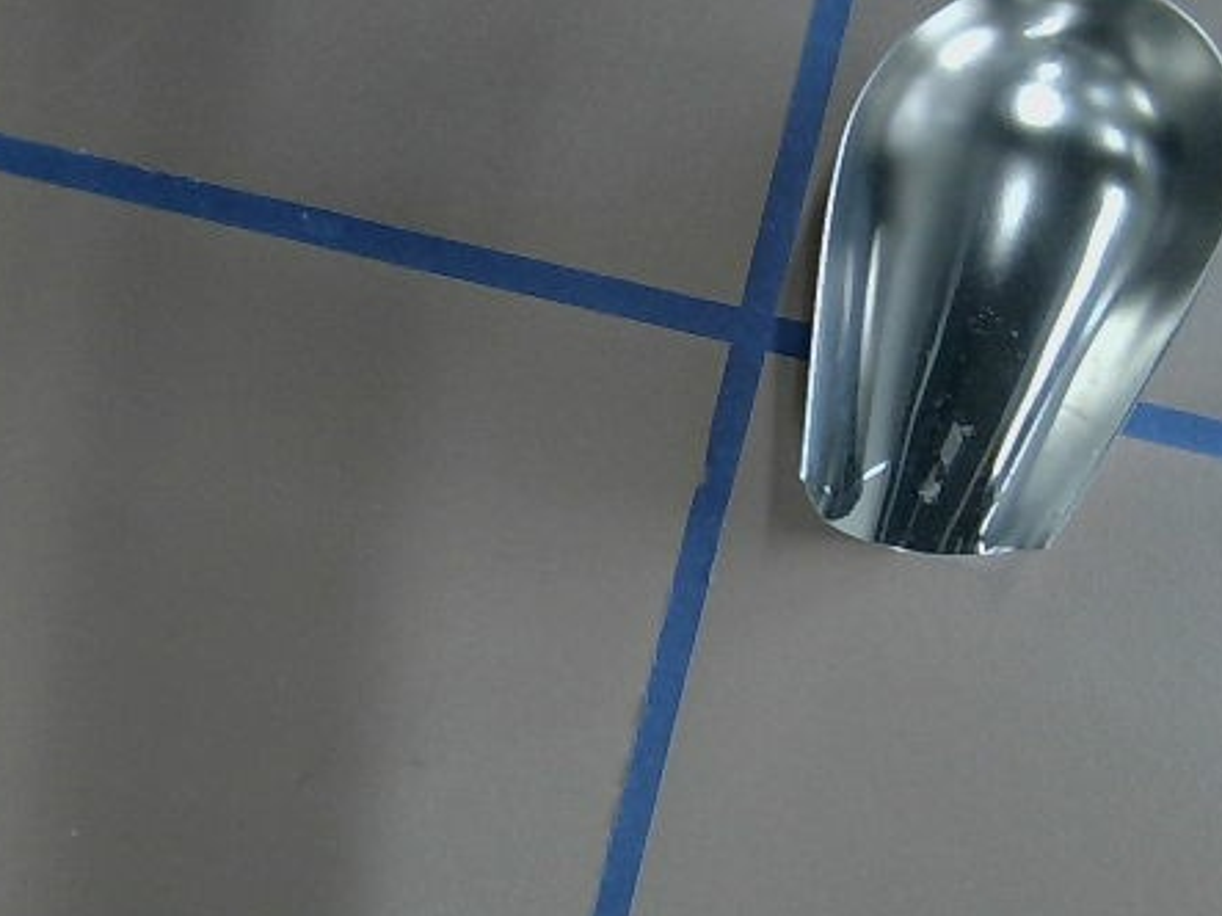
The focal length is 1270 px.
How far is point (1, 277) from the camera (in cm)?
34.3
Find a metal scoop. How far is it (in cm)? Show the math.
Pixel: (1041, 150)
Opposite edges: (856, 110), (1205, 261)
Span in pixels = √((1205 − 856)² + (261 − 110)²) = 380 px
Real span ≈ 9.1 cm
Depth = focal length × real span ÷ span in pixels = 1270 × 9.1 ÷ 380 = 30.4 cm
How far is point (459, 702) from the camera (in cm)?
35.1
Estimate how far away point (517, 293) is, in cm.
34.4
